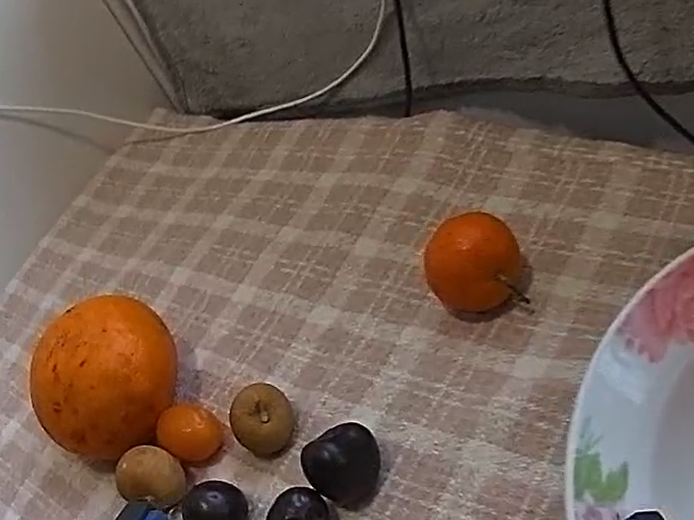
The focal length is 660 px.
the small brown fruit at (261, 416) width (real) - 3 centimeters.
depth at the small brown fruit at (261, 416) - 24 centimeters.
